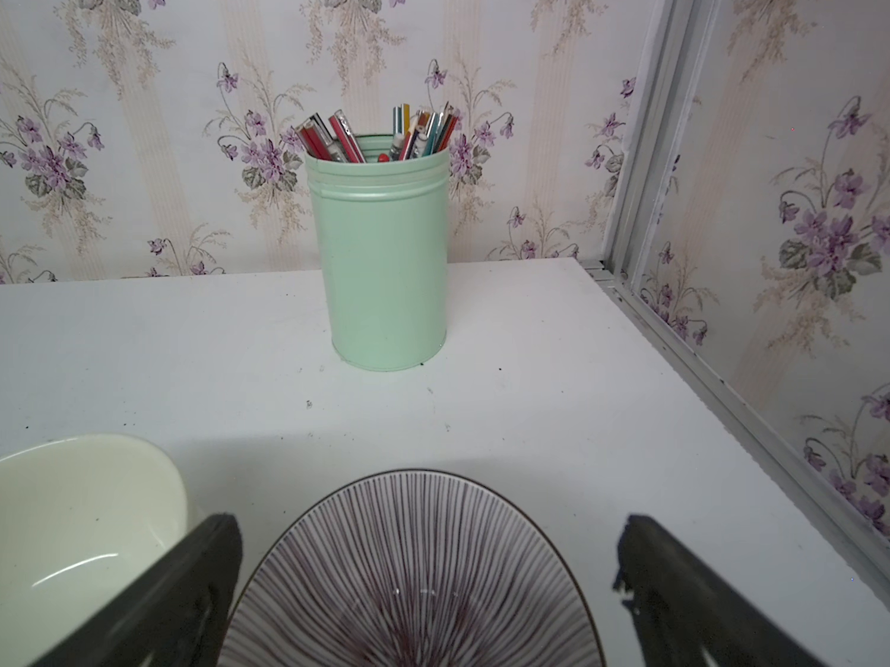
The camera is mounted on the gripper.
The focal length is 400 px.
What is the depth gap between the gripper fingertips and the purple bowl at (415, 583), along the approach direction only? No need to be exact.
4 centimetres

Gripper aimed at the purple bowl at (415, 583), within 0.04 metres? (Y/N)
N

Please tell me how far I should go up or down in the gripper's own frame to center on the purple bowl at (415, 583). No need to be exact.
down 8 centimetres

